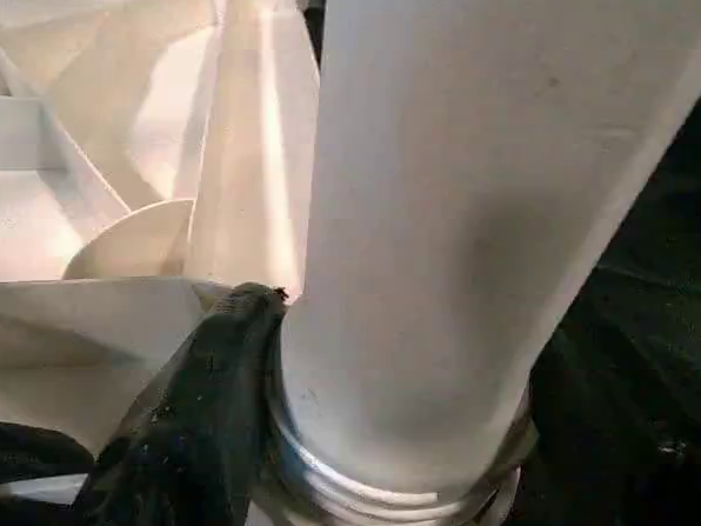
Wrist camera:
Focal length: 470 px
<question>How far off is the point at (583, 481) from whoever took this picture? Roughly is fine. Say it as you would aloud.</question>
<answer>Seven centimetres.</answer>
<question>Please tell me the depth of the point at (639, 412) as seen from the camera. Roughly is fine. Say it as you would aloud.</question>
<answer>Six centimetres.</answer>
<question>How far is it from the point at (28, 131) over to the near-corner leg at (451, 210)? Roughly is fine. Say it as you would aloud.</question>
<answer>Twenty-three centimetres.</answer>
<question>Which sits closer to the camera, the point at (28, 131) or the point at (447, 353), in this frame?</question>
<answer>The point at (447, 353).</answer>
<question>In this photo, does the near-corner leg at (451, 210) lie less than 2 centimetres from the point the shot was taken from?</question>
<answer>No.</answer>
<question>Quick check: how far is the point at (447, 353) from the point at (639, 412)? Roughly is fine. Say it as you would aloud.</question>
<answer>Three centimetres.</answer>
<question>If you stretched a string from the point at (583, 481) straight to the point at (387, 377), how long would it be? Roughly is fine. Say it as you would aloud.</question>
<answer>Three centimetres.</answer>
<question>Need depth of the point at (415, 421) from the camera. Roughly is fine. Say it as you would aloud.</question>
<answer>Seven centimetres.</answer>
